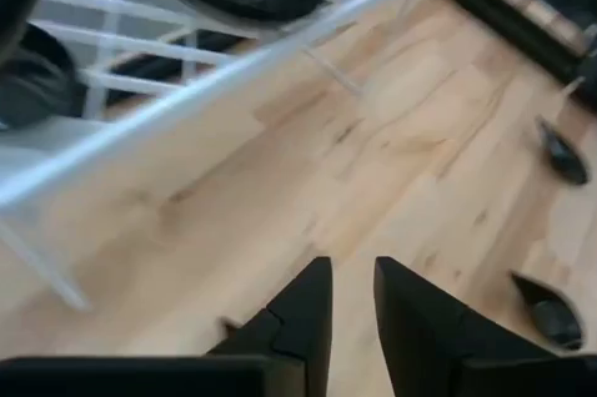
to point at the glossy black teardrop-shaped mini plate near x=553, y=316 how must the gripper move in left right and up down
19.9 cm right and 15.8 cm down
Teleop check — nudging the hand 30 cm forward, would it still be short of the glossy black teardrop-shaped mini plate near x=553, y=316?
no
